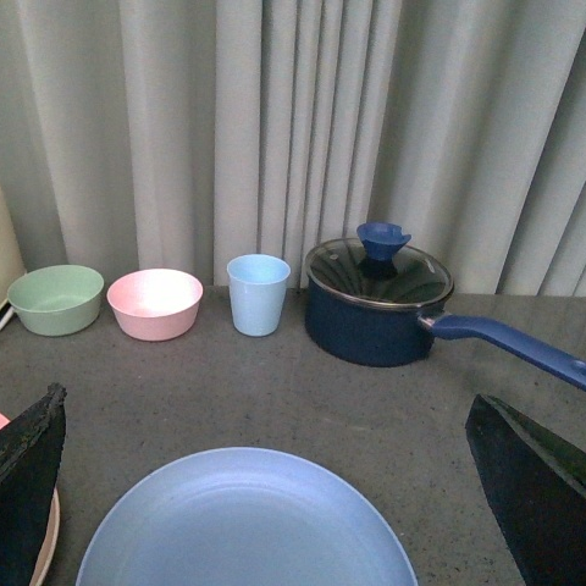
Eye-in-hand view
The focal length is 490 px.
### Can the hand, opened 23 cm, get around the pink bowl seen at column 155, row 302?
yes

